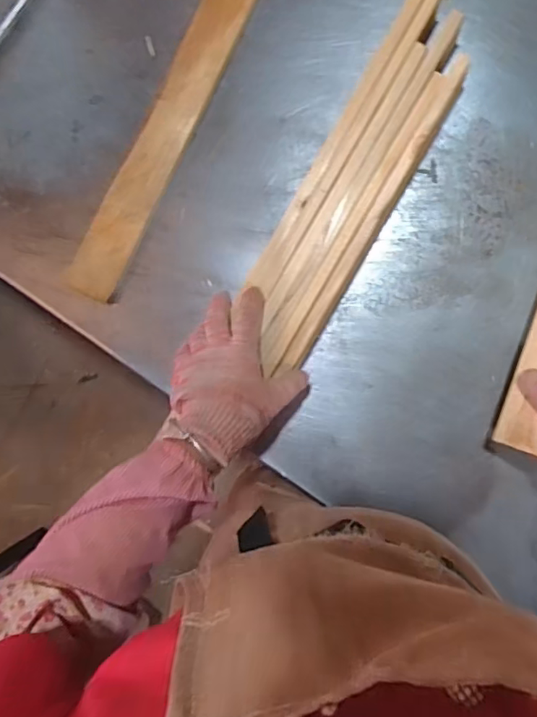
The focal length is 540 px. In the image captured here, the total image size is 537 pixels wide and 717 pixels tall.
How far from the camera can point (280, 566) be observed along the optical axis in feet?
0.98

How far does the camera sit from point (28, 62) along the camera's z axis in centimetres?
62.7

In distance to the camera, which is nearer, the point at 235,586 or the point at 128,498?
the point at 235,586

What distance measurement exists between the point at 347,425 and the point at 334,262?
0.18 meters

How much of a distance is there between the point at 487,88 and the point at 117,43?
17.14 inches

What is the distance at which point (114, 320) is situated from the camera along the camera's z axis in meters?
0.63

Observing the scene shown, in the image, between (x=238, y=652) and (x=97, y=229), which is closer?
(x=238, y=652)

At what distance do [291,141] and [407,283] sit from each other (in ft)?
0.70

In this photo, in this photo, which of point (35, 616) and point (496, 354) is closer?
point (35, 616)

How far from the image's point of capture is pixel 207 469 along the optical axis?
48.0 centimetres

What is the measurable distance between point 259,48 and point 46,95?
0.842 feet

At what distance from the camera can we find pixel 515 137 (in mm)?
571

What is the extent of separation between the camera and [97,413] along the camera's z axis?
4.418 ft

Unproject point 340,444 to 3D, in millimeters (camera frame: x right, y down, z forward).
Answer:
(83, 94, 616)

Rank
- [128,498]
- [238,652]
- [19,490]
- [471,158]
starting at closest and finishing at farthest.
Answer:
[238,652], [128,498], [471,158], [19,490]

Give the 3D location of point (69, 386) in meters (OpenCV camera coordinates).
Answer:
(-0.454, 0.057, 1.304)

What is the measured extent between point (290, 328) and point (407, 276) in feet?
0.51

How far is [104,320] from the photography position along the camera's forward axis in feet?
2.06

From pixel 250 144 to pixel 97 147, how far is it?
0.18 m

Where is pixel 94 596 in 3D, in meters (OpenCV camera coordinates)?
(-0.120, 0.164, 0.416)

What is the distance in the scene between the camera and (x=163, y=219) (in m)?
0.62

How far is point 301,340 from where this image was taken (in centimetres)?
56.0

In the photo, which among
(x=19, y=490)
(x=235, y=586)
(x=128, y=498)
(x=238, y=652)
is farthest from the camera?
(x=19, y=490)
